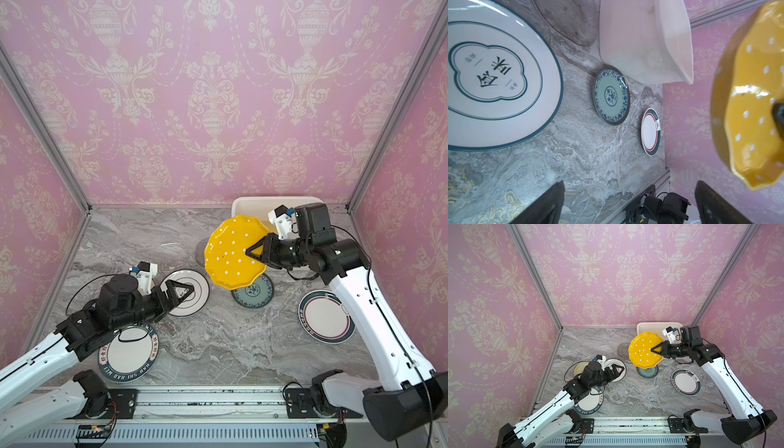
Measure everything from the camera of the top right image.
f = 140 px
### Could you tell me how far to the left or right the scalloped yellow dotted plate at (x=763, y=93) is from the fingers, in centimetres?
About 16.1 cm right, I think.

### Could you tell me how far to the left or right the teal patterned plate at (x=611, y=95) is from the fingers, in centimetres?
About 4.6 cm left, I think.

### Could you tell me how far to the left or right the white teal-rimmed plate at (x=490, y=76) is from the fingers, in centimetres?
About 18.3 cm left, I think.

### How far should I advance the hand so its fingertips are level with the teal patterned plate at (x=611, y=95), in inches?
11.9 in.

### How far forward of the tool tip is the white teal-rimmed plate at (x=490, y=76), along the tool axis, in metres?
Approx. 0.121 m.

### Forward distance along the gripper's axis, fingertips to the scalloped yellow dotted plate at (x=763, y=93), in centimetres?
Estimated 8.9 cm.

